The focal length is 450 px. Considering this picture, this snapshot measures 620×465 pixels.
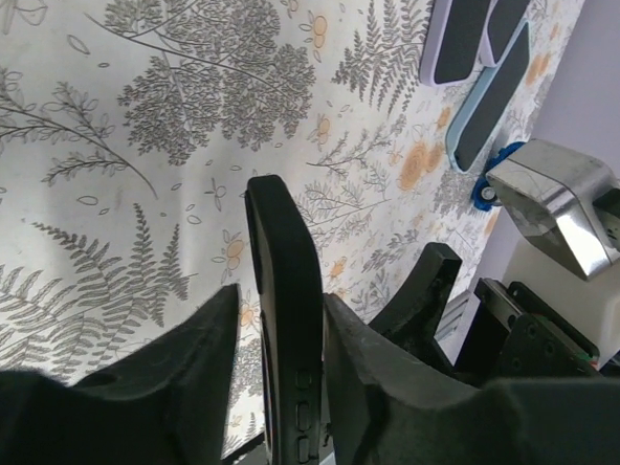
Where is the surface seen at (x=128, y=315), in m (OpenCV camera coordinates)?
(-0.092, 0.042, 0.221)

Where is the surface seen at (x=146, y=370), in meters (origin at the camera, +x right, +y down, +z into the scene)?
(-0.030, 0.025, 0.080)

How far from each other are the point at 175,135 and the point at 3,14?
3.09 inches

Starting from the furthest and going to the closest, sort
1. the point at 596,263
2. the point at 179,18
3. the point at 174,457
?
the point at 179,18
the point at 596,263
the point at 174,457

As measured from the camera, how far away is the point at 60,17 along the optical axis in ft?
0.483

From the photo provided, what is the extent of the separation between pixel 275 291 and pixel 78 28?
11.8 cm

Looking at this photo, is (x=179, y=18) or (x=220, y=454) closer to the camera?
(x=220, y=454)

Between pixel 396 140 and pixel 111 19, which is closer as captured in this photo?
pixel 111 19

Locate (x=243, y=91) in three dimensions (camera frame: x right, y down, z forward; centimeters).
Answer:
(-3.3, -7.0, 22.3)

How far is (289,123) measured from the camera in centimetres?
25.9

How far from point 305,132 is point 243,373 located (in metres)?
0.179

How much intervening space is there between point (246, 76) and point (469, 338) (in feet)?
0.549

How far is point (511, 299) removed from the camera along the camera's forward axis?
19.6cm

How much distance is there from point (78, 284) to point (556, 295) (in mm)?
195

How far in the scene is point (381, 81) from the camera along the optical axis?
0.317m

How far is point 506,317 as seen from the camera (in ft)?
0.628

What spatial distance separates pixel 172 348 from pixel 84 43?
123mm

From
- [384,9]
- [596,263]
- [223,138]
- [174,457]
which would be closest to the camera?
[174,457]

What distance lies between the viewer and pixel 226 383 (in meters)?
0.126

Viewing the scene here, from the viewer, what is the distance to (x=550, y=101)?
68.6 centimetres

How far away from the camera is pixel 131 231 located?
0.203 meters

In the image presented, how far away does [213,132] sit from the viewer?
0.218m
